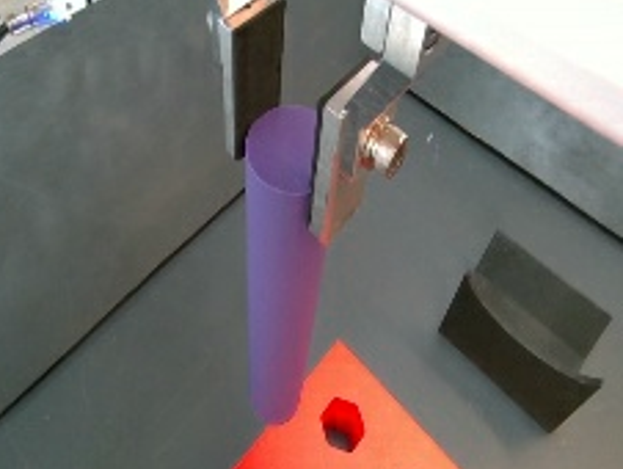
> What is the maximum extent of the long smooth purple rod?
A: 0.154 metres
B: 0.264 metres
A
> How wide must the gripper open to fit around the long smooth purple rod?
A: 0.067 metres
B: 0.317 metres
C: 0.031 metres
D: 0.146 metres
C
